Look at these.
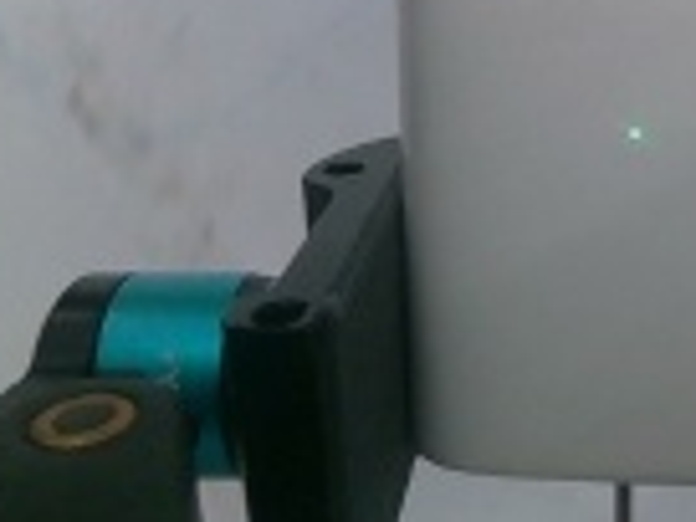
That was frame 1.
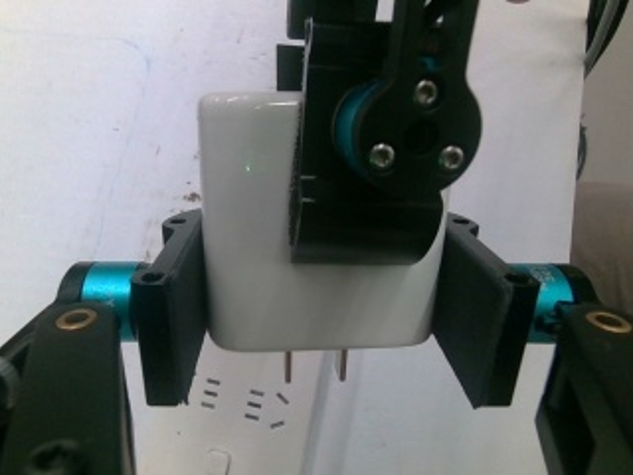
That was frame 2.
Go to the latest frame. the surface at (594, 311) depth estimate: 7.5cm
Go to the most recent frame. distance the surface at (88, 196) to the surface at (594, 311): 30.7cm
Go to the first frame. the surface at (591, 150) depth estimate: 8.7cm
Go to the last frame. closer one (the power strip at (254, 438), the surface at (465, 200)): the power strip at (254, 438)
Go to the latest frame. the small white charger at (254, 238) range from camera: 8.8cm
